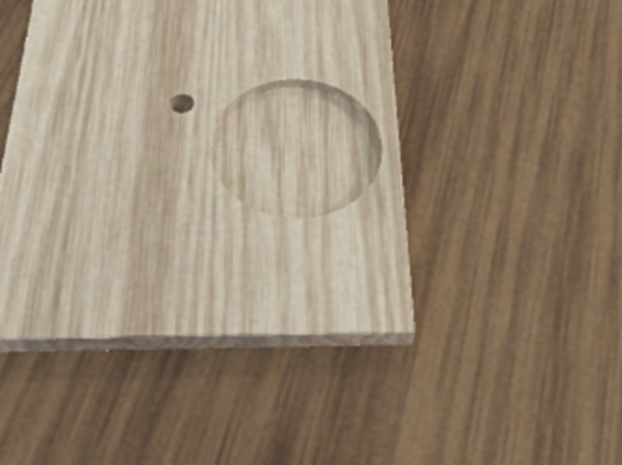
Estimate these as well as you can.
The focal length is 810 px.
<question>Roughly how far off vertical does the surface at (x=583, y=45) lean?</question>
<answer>90°.</answer>
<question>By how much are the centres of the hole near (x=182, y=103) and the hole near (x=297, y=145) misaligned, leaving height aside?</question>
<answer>0.04 m.</answer>
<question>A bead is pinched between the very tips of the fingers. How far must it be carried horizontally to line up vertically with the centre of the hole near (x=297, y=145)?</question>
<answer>0.15 m.</answer>
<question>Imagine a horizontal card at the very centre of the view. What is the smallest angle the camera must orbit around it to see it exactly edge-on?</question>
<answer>59°.</answer>
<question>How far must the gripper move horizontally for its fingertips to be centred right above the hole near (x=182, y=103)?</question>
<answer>0.17 m.</answer>
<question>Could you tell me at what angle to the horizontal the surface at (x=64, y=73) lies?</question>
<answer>0°.</answer>
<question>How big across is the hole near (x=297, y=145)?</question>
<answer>0.05 m.</answer>
